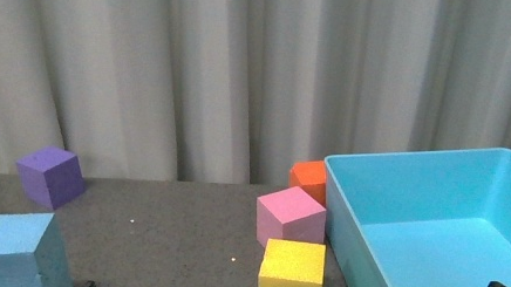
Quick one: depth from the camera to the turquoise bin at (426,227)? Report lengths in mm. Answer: The depth is 593 mm.
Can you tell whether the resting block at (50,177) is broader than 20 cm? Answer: no
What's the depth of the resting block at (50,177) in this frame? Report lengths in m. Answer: I'd say 0.625 m.
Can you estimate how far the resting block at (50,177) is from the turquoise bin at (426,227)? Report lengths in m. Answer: Around 0.496 m, point to point.
